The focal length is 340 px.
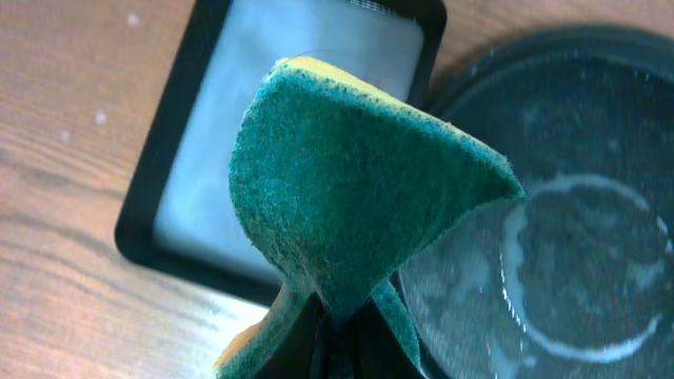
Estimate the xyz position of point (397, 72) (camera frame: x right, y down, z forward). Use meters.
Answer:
(0.050, -0.101, 0.294)

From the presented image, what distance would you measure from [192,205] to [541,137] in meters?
0.307

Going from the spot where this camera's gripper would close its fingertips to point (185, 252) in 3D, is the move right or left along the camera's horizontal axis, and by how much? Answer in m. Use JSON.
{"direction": "left", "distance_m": 0.128}

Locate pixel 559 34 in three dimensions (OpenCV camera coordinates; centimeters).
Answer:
(19.2, -13.6, 29.5)

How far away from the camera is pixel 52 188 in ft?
0.945

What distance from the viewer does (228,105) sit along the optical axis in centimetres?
29.1

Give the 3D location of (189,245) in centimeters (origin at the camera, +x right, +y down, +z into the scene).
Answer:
(-12.7, 4.7, 28.7)

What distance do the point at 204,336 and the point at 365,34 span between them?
29.2cm

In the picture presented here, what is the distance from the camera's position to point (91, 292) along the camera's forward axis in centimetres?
28.6

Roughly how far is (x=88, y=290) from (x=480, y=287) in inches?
13.07

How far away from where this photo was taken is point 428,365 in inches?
11.07

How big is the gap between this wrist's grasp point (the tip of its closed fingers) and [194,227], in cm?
22.7

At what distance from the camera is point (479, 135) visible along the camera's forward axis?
0.969 feet

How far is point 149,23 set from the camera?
0.295 m

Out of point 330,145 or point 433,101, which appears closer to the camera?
point 330,145

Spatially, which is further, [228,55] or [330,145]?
[228,55]

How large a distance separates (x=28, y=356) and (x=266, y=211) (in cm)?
34.6

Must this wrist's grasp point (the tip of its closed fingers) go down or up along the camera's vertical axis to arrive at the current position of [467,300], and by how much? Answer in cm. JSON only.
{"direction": "down", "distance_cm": 6.0}

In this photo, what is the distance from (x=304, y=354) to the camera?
6.1cm

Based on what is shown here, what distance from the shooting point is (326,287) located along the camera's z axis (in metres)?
0.079

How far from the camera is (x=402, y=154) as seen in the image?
69 mm

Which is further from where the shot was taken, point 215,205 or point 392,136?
point 215,205

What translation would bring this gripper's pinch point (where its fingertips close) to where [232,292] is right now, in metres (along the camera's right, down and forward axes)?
(-0.085, 0.048, 0.179)

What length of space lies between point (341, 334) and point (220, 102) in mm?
257

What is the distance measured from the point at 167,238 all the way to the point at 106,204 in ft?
0.199
